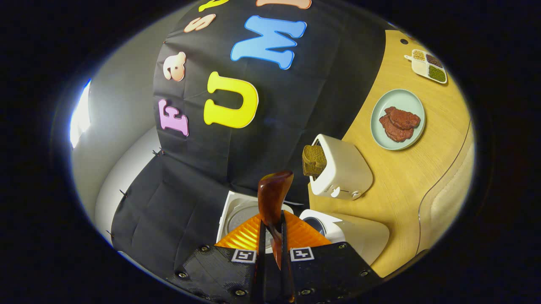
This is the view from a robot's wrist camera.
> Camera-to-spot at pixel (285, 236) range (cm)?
8.5 cm
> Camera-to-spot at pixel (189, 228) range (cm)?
78.7 cm
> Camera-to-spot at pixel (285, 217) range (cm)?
11.7 cm
